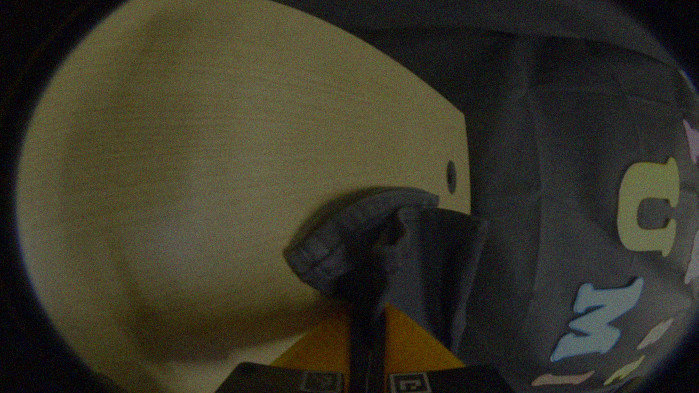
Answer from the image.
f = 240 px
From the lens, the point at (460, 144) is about 45.0 cm away.
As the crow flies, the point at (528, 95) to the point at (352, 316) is 85.8 cm.
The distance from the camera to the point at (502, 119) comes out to 60.6 cm.
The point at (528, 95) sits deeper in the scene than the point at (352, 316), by 43.2 cm.
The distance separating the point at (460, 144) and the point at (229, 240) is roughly 47.4 cm.
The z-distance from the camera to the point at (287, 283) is 13.2 cm.
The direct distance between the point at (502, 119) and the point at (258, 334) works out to 82.0 cm.
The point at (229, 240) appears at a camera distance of 10.9 cm.
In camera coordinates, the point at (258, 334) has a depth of 11.3 cm.
